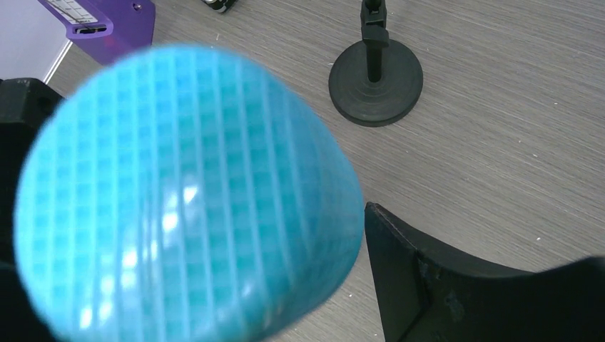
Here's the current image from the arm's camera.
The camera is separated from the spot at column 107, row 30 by 41.4 centimetres.
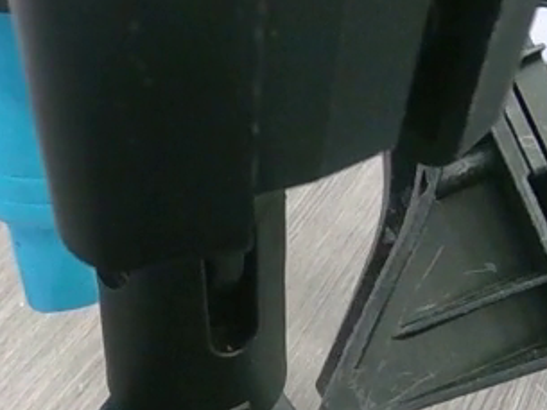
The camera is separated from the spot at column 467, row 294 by 23.3 centimetres.
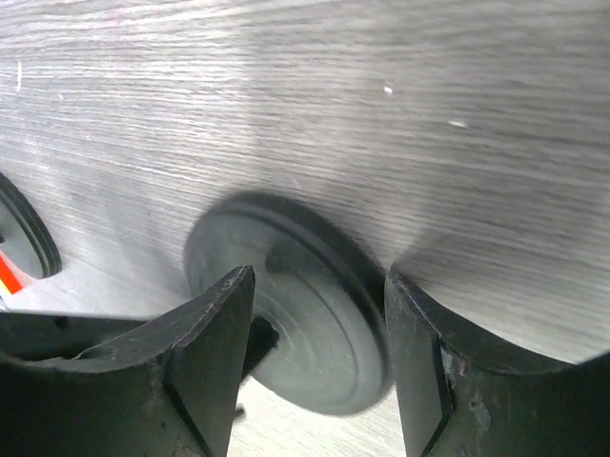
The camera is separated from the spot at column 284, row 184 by 15.7 centimetres.
